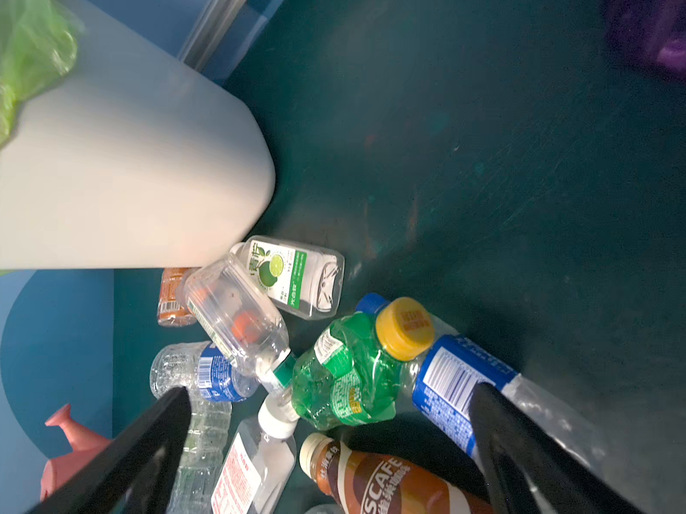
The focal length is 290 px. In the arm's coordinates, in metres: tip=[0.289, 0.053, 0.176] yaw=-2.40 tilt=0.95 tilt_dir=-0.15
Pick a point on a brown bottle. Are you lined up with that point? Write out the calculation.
Brown bottle: pixel (376, 484)
Where the gripper would land, going straight down: (441, 354)
Gap right in the image ≈ -0.054 m
Gap up in the image ≈ -0.085 m
Image right, in the arm's axes = (cos(yaw), sin(yaw)) = (cos(-2.40), sin(-2.40)) = (-0.737, -0.675)
Image up, in the arm's axes = (-sin(yaw), cos(yaw)) = (0.675, -0.737)
Move = gap right × image right + gap up × image up = -0.054 × (-0.737, -0.675) + (-0.085) × (0.675, -0.737) = (-0.018, 0.099) m
Target = tip + move = (0.289, 0.053) + (-0.018, 0.099) = (0.271, 0.152) m
Length of the move = √((-0.018)² + 0.099²) = 0.101 m
Lined up (within 0.02 m)? 0.101 ≥ 0.02, so no
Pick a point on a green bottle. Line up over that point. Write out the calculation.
Green bottle: pixel (347, 374)
Where the gripper would land, going straight down: (441, 354)
Gap right in the image ≈ -0.066 m
Gap up in the image ≈ -0.019 m
Image right, in the arm's axes = (cos(yaw), sin(yaw)) = (cos(-2.40), sin(-2.40)) = (-0.737, -0.675)
Image up, in the arm's axes = (-sin(yaw), cos(yaw)) = (0.675, -0.737)
Move = gap right × image right + gap up × image up = -0.066 × (-0.737, -0.675) + (-0.019) × (0.675, -0.737) = (0.036, 0.059) m
Target = tip + move = (0.289, 0.053) + (0.036, 0.059) = (0.325, 0.112) m
Length of the move = √(0.036² + 0.059²) = 0.069 m
Lined up before moving (within 0.02 m)? 0.069 ≥ 0.02, so no
